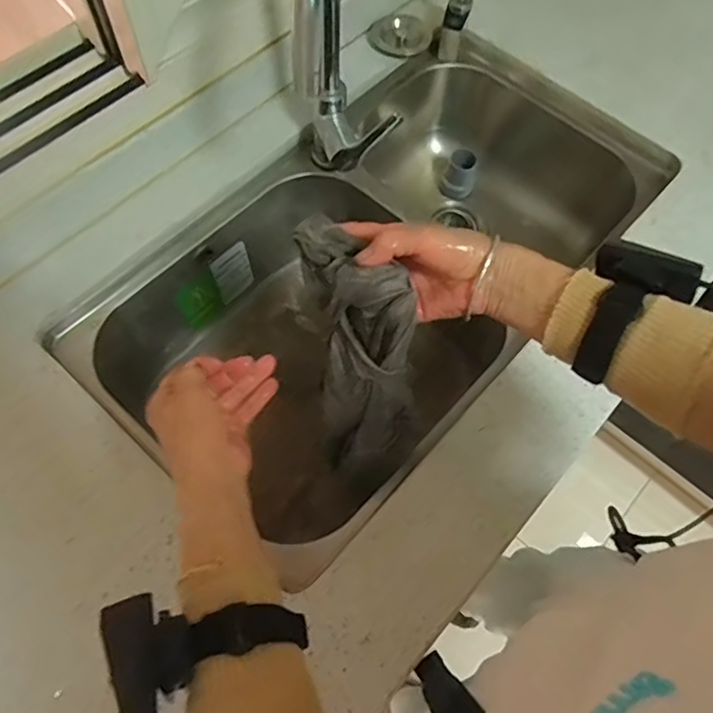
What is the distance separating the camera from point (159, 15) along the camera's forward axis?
618 millimetres

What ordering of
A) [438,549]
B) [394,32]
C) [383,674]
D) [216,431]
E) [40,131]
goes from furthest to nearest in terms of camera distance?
[394,32] > [40,131] > [438,549] > [383,674] > [216,431]

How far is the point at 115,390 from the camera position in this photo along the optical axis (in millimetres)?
698

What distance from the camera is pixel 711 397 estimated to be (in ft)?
1.21

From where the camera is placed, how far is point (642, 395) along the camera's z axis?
0.40 m

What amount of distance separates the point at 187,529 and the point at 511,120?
0.80 metres

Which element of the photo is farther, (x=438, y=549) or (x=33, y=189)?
(x=33, y=189)

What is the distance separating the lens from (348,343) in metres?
0.52

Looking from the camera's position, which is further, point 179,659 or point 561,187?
point 561,187

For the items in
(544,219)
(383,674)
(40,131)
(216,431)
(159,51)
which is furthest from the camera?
(544,219)

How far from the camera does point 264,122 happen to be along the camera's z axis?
787 mm

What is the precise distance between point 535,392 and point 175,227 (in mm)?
469

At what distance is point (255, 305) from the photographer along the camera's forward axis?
2.925 feet

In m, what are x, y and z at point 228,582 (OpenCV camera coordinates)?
(-0.078, 0.137, 0.367)

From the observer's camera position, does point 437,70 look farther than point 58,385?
Yes

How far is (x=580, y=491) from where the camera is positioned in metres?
1.27

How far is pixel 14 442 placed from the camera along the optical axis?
54.7 centimetres

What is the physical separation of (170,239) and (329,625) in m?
0.48

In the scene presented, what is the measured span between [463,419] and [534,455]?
0.253ft

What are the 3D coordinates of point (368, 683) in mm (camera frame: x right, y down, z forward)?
(10, 276, 512)

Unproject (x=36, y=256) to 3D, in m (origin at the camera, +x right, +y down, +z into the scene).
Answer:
(-0.356, -0.111, 0.673)

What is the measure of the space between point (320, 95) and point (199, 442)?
1.561 feet

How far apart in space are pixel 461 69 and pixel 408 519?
676mm
